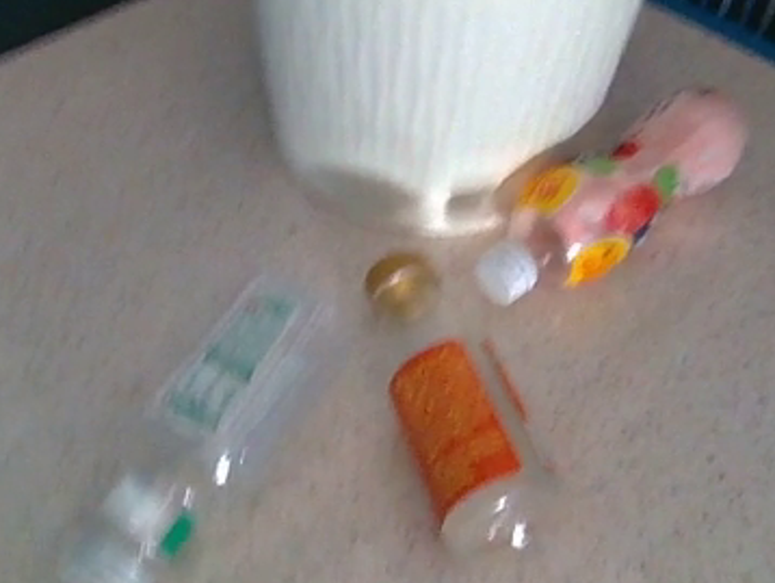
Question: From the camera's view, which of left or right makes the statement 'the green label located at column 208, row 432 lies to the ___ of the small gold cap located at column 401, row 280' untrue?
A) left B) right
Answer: B

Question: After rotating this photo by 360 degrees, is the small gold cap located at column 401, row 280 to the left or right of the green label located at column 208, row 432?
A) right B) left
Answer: A

